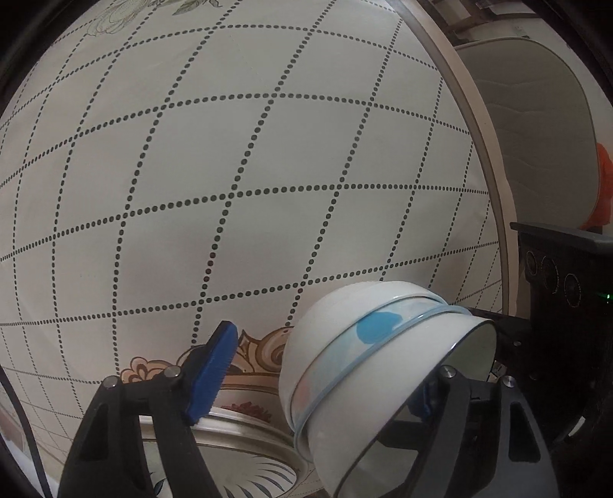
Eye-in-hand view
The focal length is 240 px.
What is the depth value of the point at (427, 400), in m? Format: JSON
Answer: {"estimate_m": 0.071}
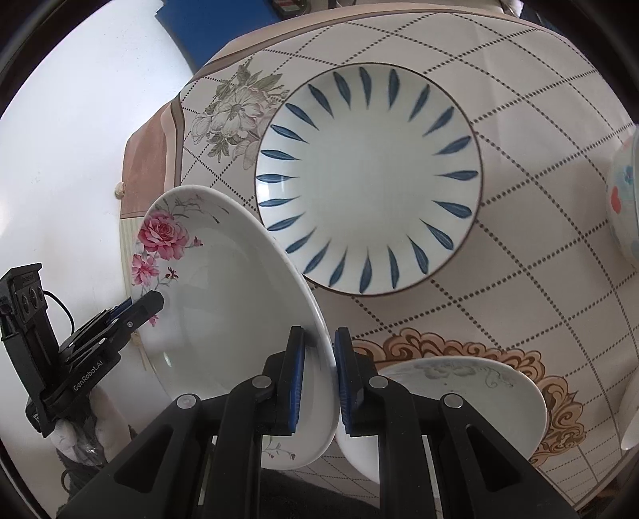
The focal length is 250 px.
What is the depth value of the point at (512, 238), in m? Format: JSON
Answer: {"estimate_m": 0.133}
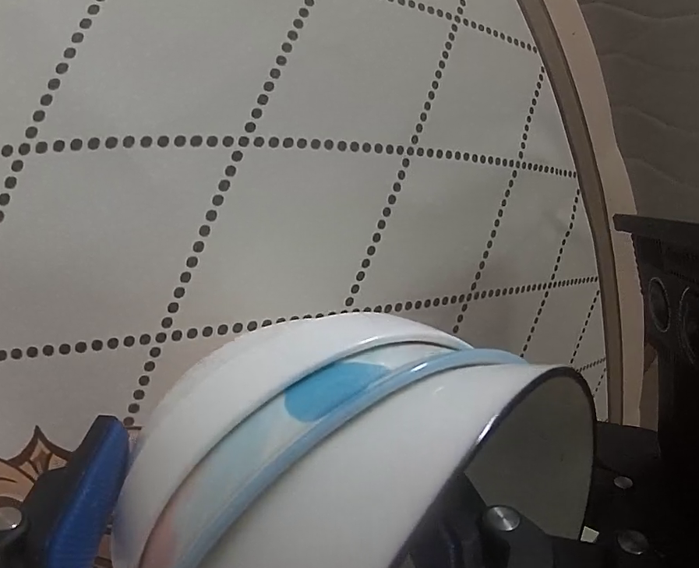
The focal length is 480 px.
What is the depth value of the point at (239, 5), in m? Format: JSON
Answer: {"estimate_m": 0.119}
